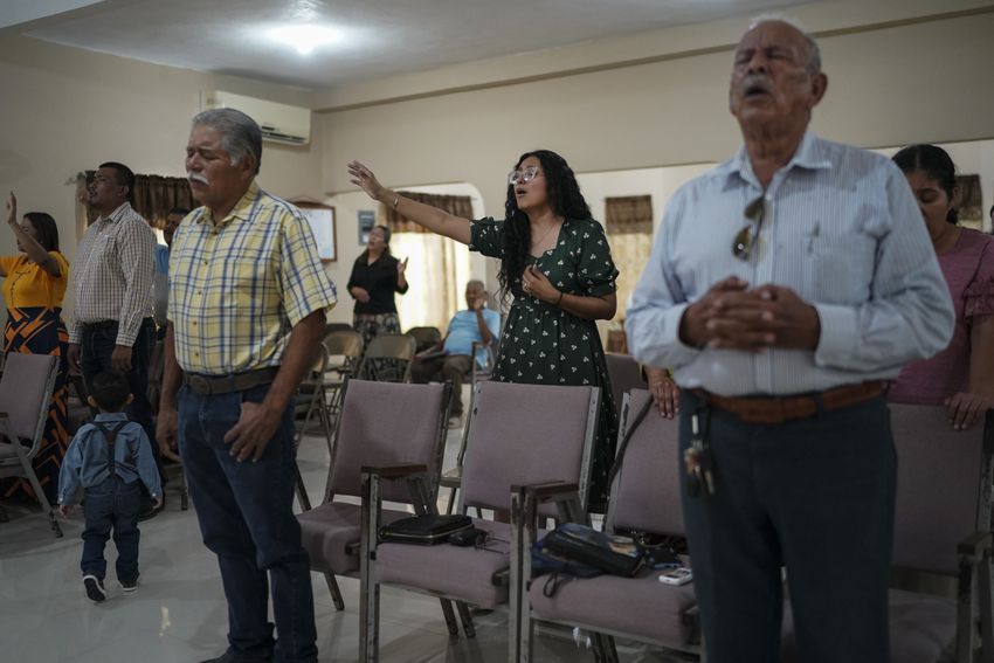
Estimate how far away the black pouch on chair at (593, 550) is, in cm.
228.9
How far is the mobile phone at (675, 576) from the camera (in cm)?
220.9
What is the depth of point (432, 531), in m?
2.637
